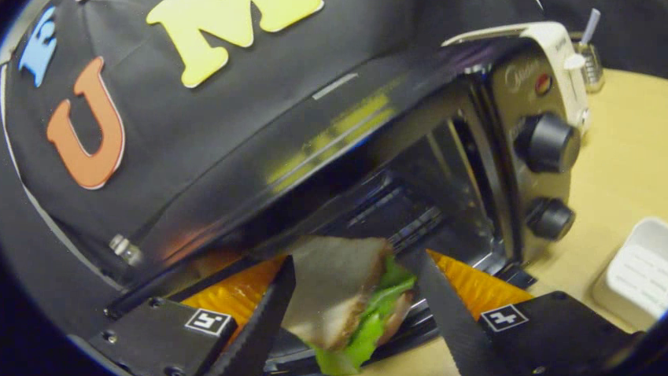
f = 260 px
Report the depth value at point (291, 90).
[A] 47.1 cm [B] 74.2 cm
A
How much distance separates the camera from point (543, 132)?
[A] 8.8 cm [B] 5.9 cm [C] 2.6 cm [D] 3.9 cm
A
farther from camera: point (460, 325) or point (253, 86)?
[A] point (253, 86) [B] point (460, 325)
A
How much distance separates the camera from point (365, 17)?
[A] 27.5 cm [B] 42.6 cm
B
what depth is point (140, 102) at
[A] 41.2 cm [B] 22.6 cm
A
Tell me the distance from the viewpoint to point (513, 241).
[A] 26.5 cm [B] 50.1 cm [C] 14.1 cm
C
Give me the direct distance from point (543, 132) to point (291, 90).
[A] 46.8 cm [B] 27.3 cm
A
